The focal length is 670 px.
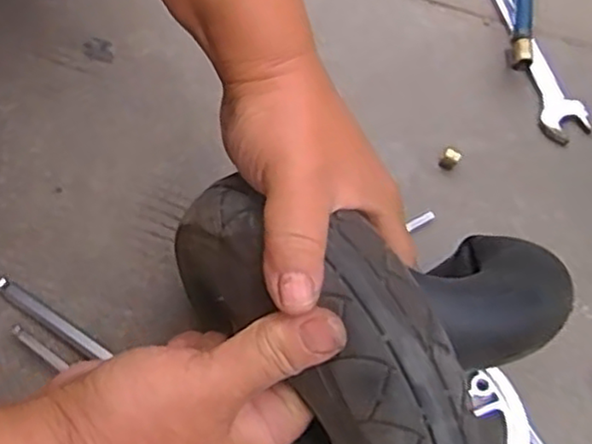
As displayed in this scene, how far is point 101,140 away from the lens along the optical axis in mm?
475

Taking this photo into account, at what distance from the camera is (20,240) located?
17.07 inches

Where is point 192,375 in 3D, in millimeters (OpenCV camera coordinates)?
(-40, 56, 251)

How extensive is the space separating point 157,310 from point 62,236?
0.274ft

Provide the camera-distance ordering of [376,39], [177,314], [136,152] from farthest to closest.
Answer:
[376,39], [136,152], [177,314]

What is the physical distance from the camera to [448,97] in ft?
1.733

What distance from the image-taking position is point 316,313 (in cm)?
25.8

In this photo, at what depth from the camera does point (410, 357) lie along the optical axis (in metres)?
0.265

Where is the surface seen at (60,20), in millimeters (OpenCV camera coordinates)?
(-189, -162, 502)

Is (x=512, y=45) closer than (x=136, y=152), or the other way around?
(x=136, y=152)

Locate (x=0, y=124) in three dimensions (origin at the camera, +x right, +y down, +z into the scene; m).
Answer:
(-0.220, -0.072, 0.462)

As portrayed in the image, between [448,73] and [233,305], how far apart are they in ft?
1.050

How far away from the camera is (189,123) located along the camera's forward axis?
0.492 metres

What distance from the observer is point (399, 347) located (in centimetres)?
26.6

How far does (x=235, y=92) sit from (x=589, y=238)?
304 mm

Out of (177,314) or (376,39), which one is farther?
(376,39)

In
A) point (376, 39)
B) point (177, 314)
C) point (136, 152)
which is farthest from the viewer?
point (376, 39)

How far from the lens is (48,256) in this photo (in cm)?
43.4

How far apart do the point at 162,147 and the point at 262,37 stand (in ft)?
0.692

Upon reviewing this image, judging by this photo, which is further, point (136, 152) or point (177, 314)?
point (136, 152)

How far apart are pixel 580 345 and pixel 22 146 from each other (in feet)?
1.279

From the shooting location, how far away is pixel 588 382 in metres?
0.465

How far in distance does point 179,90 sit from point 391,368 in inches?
12.08
